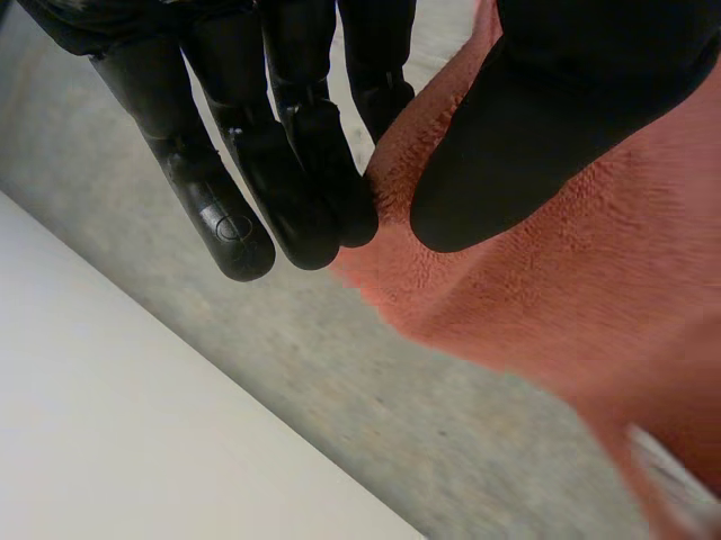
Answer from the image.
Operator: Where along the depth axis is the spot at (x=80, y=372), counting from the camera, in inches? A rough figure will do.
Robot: 25in.
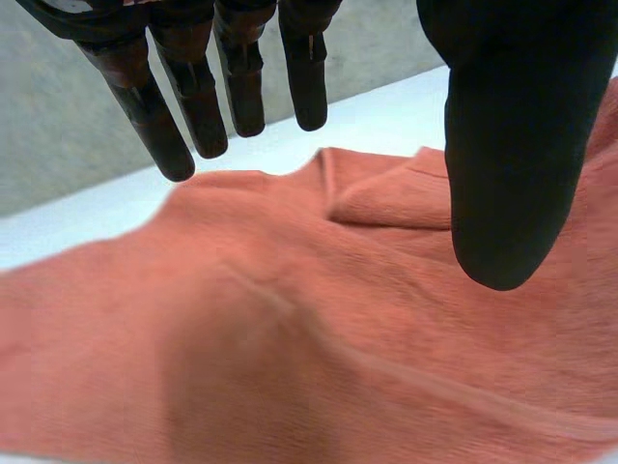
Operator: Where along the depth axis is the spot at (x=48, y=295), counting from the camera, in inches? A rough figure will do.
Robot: 14in.
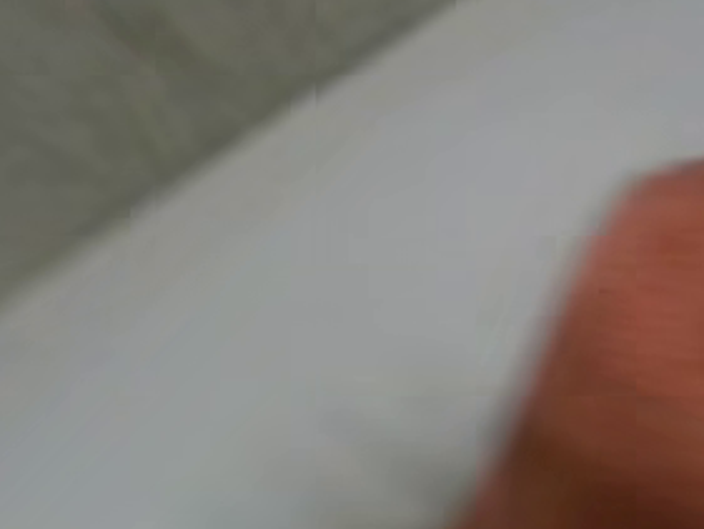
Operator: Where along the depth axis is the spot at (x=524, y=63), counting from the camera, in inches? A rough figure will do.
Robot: 22in.
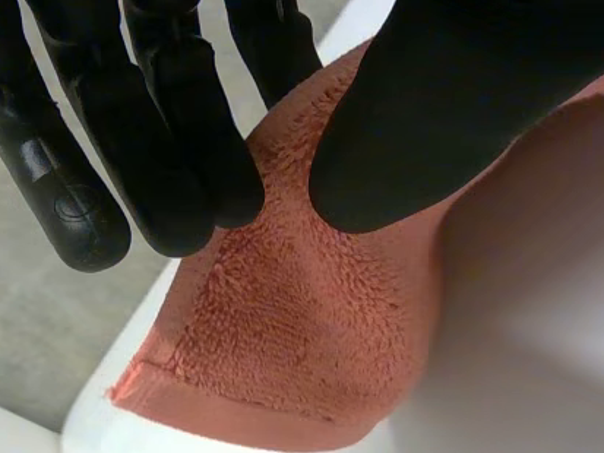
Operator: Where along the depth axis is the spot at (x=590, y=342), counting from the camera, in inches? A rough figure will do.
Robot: 8in.
